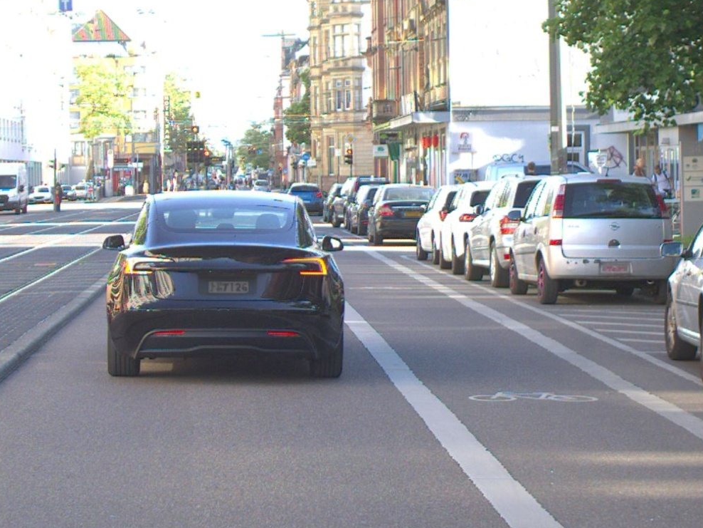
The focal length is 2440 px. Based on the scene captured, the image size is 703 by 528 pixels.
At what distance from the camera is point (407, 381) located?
19.6 metres

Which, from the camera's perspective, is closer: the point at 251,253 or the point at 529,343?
the point at 251,253

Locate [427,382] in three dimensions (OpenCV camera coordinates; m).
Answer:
(0.60, 0.93, 19.40)

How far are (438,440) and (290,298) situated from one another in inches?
116

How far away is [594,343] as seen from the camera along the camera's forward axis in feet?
78.9

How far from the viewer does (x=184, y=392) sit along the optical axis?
1845cm

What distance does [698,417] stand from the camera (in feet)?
55.1

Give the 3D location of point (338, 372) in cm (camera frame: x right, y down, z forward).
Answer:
(-10, 81, 1850)

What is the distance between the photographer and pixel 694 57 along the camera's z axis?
4974 centimetres

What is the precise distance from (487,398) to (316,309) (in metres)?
1.45

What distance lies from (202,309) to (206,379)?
1.67ft

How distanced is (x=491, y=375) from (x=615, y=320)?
782 centimetres

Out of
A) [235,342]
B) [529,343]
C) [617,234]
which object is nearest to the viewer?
[235,342]

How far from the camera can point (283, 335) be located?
17818mm

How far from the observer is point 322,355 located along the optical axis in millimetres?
17980

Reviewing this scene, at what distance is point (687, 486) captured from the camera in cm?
1303

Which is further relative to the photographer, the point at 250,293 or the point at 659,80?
the point at 659,80

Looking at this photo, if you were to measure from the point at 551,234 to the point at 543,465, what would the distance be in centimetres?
1786

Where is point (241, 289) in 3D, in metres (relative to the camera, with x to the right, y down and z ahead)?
(-0.81, 0.19, 17.86)

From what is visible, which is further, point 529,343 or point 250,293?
point 529,343

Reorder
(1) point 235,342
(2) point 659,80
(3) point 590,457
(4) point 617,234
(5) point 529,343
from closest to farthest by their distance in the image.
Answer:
(3) point 590,457 → (1) point 235,342 → (5) point 529,343 → (4) point 617,234 → (2) point 659,80

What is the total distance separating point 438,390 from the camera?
61.9ft

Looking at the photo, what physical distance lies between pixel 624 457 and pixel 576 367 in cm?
675
